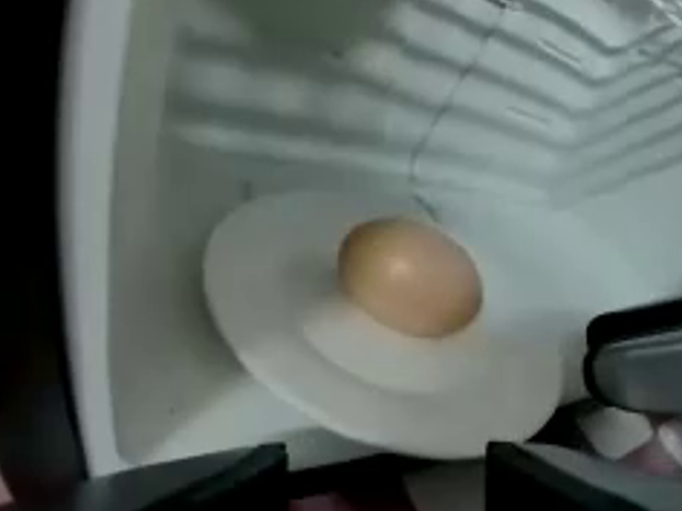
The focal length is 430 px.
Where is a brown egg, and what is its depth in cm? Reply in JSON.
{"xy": [411, 278], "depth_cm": 15.0}
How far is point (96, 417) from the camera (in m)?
0.075
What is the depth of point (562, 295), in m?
0.257
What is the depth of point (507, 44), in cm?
30.3
